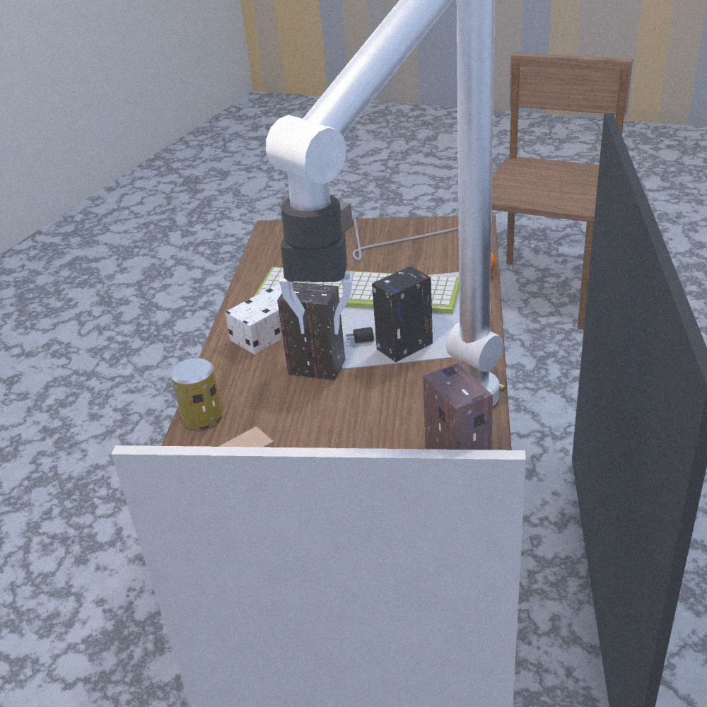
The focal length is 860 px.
- How long would a straight line from the box near (403, 313) to the spot at (312, 8) be? Round it.
- 4.1 m.
- Farther one, the spot at (436, 299) or the spot at (561, 115)?
- The spot at (561, 115).
- dist the spot at (561, 115) to the charger near (361, 335)? Round it.
- 3.6 m.
- For the log: distance between the spot at (436, 299) and the spot at (203, 406)? Round it.
- 0.6 m.
- Answer this for the image: the box near (403, 313) closer to the camera than the spot at (472, 535)? (yes/no)
- No.
- please estimate depth for the charger near (361, 335)
Round it.
- 1.7 m.
- Is the spot at (312, 8) more in the foreground than the spot at (369, 312)? (yes/no)
- No.
- Looking at this photo, what's the depth of the spot at (327, 319)? Round it.
- 1.5 m.
